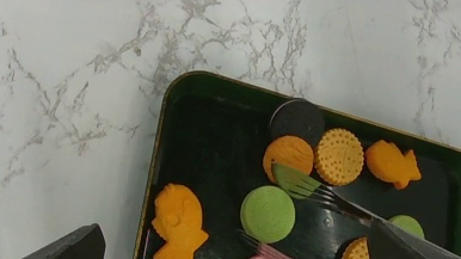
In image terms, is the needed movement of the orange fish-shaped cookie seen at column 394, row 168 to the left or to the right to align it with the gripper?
Left
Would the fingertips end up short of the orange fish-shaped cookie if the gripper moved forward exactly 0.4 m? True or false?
False
